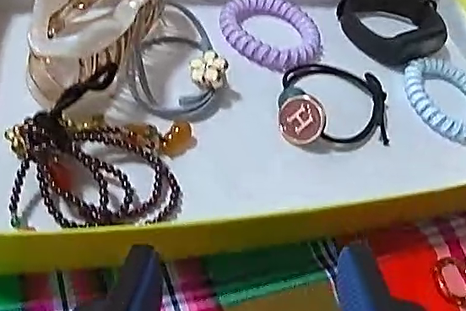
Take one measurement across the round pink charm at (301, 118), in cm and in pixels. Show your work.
Real span ~ 2.2 cm
Endpoints: (294, 95), (310, 143)
Span in pixels = sqrt((310 - 294)**2 + (143 - 95)**2) = 51 px
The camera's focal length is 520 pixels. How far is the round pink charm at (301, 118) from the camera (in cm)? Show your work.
Distance = focal length * real span / span in pixels = 520 * 2.2 / 51 = 22.4 cm
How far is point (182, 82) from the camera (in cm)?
23.2
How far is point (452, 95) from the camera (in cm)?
27.2
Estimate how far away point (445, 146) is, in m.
0.24
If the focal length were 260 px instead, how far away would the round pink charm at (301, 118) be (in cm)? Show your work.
Distance = focal length * real span / span in pixels = 260 * 2.2 / 51 = 11.2 cm
